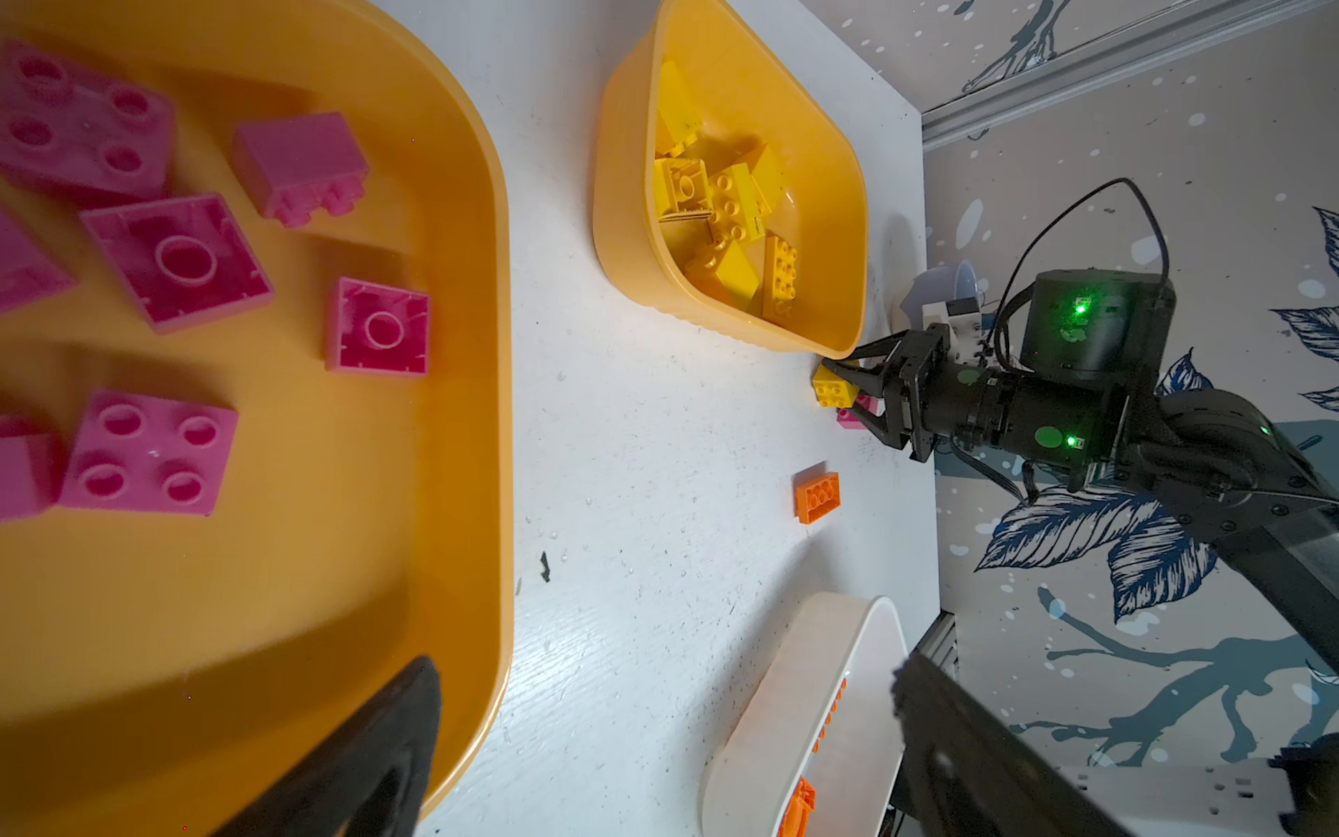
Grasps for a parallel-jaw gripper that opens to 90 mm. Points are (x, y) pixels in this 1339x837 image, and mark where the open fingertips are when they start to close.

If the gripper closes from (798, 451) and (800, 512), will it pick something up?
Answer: No

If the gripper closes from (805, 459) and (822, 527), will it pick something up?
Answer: Yes

